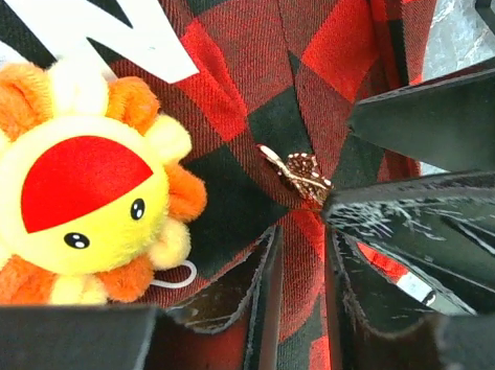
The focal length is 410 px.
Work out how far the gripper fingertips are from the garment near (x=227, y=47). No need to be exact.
3 inches
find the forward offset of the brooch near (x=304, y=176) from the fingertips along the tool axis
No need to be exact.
1 inch
